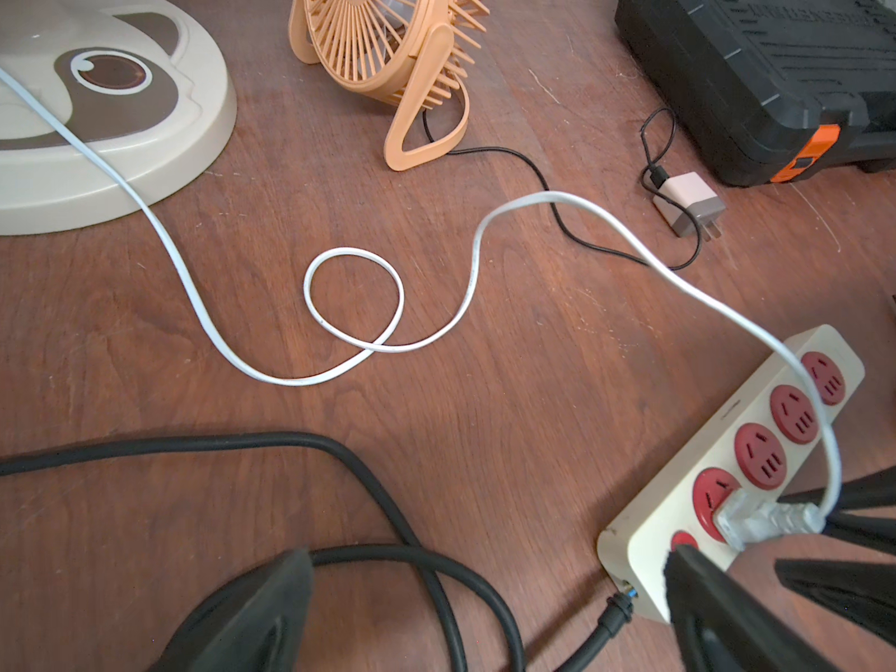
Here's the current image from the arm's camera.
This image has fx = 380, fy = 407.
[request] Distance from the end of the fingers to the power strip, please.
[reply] Around 19.6 centimetres
